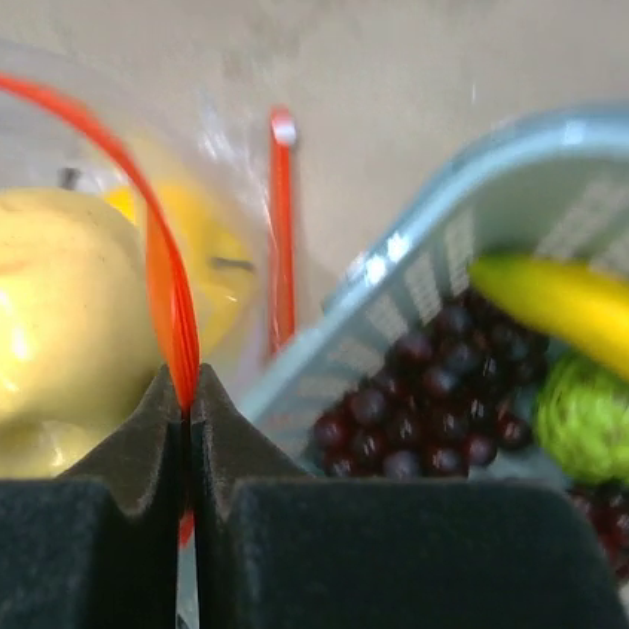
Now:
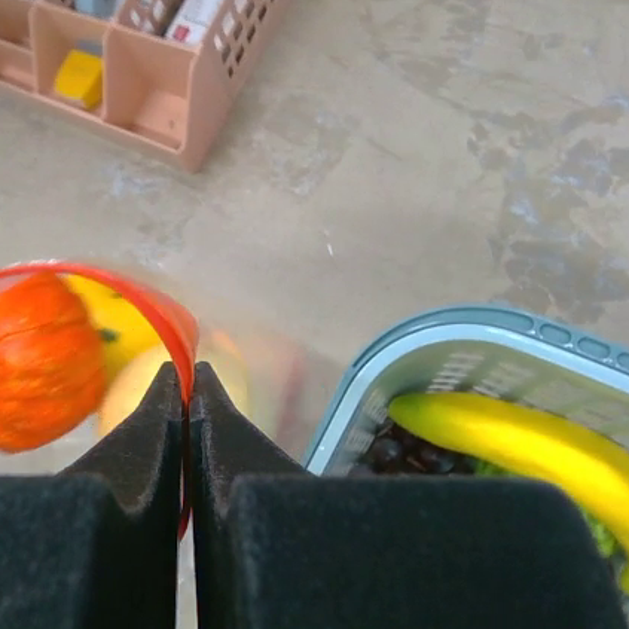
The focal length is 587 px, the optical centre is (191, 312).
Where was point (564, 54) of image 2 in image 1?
out of view
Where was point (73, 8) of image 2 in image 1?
out of view
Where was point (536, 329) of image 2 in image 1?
out of view
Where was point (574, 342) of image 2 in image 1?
out of view
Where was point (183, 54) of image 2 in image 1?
out of view
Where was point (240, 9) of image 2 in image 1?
out of view
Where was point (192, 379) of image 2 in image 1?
on the gripper
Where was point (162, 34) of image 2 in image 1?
out of view
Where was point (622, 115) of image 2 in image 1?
out of view
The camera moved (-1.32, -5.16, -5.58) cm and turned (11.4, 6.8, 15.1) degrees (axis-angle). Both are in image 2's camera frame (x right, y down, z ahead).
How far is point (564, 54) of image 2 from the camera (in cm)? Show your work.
Same point in image 1: out of view, so can't triangulate
Estimated depth ≈ 43.2 cm
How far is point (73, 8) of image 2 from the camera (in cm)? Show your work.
Same point in image 1: out of view, so can't triangulate
Estimated depth ≈ 51.4 cm
